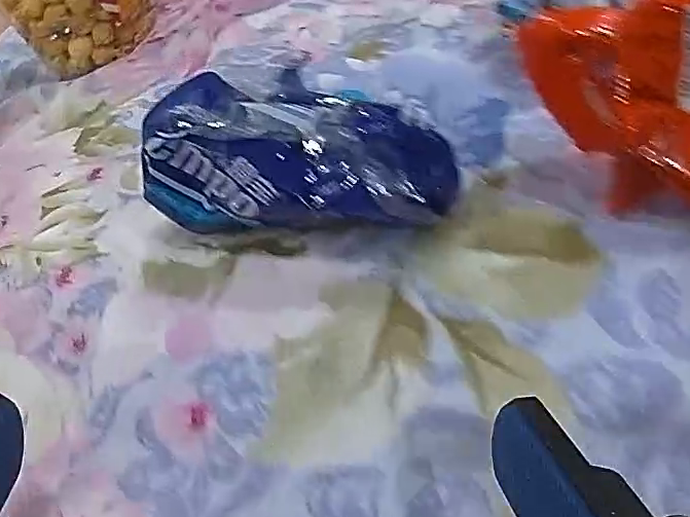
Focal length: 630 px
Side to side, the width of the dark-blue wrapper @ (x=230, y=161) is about 4.7 centimeters.
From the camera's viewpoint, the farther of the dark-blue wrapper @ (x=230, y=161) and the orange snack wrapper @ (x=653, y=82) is the dark-blue wrapper.
